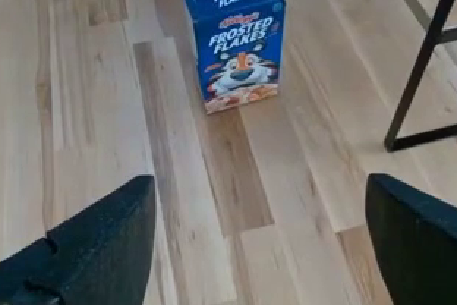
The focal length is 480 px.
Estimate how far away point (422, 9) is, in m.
0.317
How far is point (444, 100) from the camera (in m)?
0.451
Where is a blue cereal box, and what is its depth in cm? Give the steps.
Position in the image: (236, 38)
Endpoints: (195, 46), (283, 31)
Apparent size = sqrt((283 - 195)^2 + (46 - 31)^2) = 89 px
Actual size: about 7.5 cm
Depth = focal length * actual size / apparent size = 480 * 7.5 / 89 = 40.4 cm
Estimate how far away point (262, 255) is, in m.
0.374
